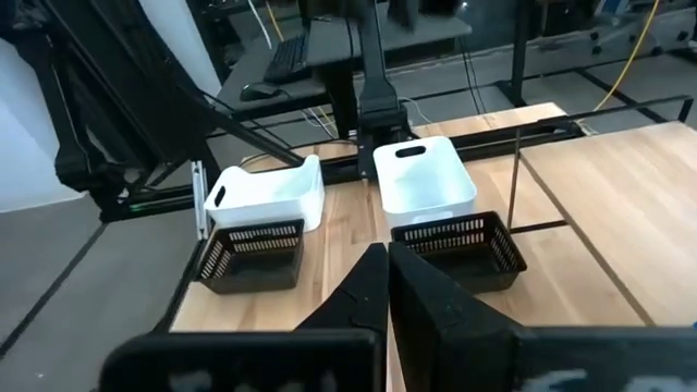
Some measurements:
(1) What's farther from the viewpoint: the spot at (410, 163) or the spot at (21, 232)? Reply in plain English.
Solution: Depth comparison of the spot at (410, 163) and the spot at (21, 232): the farther is the spot at (21, 232).
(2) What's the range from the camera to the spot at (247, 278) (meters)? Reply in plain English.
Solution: The estimated depth of the spot at (247, 278) from the camera is 0.540 m.
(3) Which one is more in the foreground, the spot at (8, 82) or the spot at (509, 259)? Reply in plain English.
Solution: Checking the spot at (8, 82) against the spot at (509, 259), the one with less depth is the spot at (509, 259).
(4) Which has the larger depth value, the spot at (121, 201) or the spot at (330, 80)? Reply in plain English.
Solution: As for the spot at (121, 201) and the spot at (330, 80), the farther away is the spot at (330, 80).
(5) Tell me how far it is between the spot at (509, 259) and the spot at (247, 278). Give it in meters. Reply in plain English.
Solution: The spot at (509, 259) and the spot at (247, 278) are 0.378 m apart.
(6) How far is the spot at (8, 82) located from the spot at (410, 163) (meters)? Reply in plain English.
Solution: Measured in 3D, the distance from the spot at (8, 82) to the spot at (410, 163) is 3.053 m.
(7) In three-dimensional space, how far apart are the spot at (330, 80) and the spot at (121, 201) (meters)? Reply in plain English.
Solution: The distance separating the spot at (330, 80) and the spot at (121, 201) is roughly 0.636 m.
